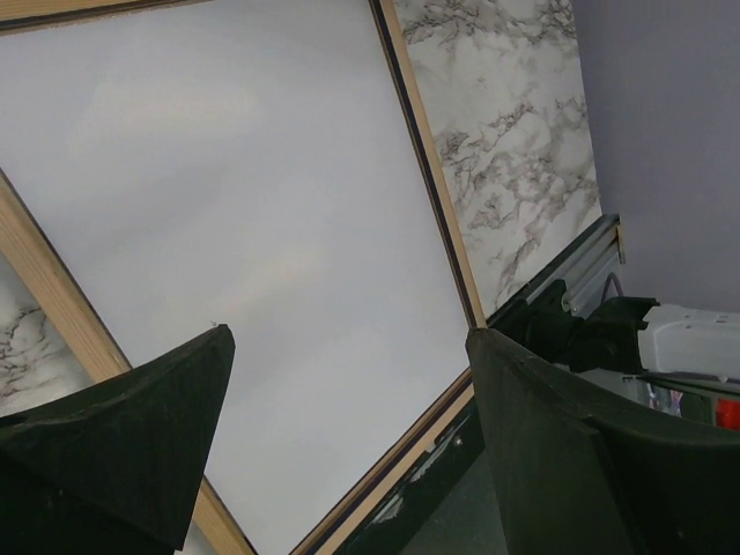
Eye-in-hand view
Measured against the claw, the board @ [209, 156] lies left.
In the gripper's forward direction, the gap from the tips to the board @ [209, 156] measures 19 cm.
